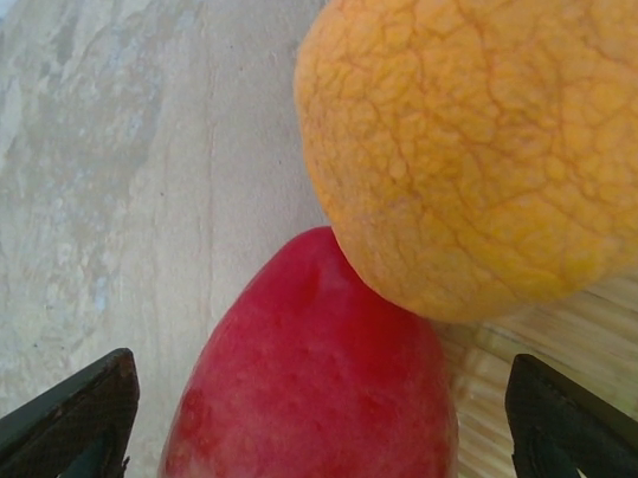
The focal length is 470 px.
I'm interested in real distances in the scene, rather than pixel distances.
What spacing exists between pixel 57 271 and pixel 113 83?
87 mm

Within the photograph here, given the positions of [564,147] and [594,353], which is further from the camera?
[594,353]

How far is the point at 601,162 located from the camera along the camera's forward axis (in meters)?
0.050

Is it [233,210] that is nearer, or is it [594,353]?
[594,353]

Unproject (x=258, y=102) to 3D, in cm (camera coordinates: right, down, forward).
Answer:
(-2.0, -4.5, 15.2)

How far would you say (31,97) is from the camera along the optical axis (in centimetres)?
21.7

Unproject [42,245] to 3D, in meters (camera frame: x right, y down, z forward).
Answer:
(-0.128, 0.003, 0.214)

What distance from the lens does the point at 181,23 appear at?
16.9 centimetres

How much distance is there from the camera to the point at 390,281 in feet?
0.228

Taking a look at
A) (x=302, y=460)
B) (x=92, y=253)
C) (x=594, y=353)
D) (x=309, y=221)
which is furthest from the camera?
(x=92, y=253)

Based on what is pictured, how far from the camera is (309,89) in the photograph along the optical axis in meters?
0.065

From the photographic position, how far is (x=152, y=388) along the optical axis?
7.05 inches

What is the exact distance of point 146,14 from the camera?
0.178m

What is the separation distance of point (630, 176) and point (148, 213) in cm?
16.2

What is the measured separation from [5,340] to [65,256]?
0.214 feet

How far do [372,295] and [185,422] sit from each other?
43 mm

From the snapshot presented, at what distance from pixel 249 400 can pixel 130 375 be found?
1.08 inches

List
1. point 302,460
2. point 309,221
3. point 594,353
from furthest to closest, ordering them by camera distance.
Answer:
point 309,221 → point 594,353 → point 302,460

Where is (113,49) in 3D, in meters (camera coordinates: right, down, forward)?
(-0.085, -0.078, 0.188)

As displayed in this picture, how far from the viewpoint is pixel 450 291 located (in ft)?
0.208

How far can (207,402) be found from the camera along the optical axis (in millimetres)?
87

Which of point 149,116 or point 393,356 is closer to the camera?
point 393,356

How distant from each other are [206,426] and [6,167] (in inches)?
8.23
